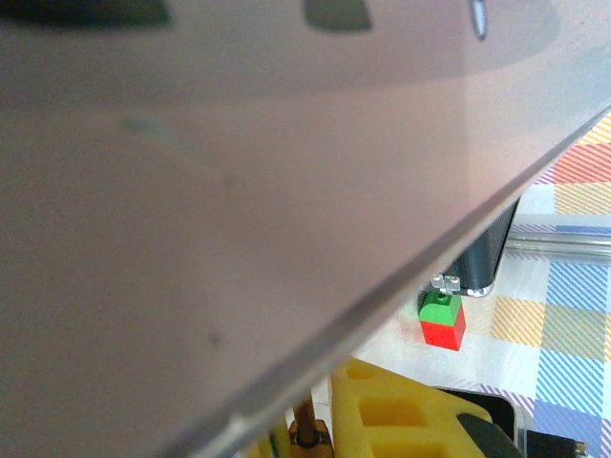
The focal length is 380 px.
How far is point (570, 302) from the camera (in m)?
0.675
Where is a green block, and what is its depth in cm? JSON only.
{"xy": [440, 309], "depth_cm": 33.5}
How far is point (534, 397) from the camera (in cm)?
62.5
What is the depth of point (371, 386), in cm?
7.1
